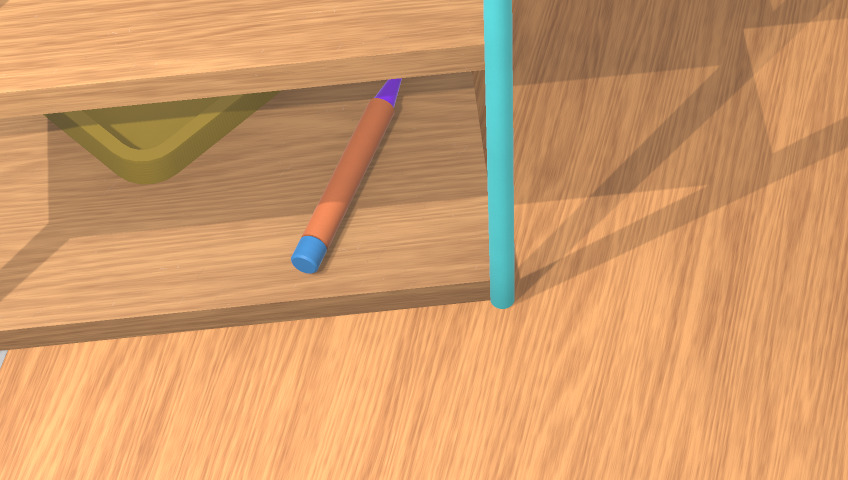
* **point column 246, row 96 depth from viewpoint:** 118.8 centimetres
* **line length point column 126, row 302 to the marker at pixel column 346, row 179:** 12.1 centimetres
* **range to the marker at pixel column 346, row 179:** 115.9 centimetres
